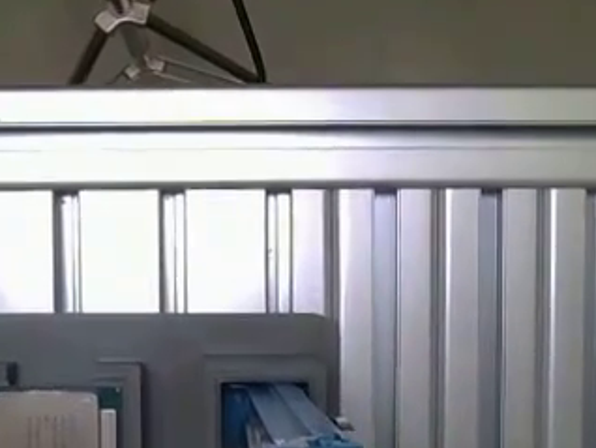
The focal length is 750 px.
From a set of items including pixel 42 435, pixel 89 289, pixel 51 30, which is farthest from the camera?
pixel 51 30

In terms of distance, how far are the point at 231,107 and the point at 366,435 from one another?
0.13m

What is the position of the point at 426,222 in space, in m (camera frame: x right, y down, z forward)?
(0.049, 0.000, 0.292)

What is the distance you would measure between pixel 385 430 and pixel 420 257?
0.07 meters

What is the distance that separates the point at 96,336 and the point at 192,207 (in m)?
0.06

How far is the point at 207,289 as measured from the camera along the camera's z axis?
277 millimetres

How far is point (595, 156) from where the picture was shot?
30.4 cm

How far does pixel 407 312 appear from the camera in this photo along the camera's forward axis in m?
0.29

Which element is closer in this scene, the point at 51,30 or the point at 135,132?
the point at 135,132

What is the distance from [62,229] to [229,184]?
0.07m

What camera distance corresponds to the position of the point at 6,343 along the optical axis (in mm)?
256

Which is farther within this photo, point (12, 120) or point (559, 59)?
point (559, 59)

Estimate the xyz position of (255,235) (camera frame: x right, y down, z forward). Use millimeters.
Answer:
(-16, 5, 282)

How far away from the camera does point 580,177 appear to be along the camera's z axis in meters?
0.30

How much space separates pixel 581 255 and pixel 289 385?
0.13 meters

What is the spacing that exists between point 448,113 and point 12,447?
0.668ft

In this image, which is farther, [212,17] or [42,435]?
[212,17]

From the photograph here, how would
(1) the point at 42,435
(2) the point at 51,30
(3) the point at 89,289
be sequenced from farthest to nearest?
1. (2) the point at 51,30
2. (3) the point at 89,289
3. (1) the point at 42,435

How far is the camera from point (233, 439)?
0.26 m

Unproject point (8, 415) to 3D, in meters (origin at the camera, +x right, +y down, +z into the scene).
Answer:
(-0.101, 0.066, 0.245)

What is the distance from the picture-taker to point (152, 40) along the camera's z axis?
3.217ft

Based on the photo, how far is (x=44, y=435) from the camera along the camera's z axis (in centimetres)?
24.5

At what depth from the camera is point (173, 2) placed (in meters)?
1.11
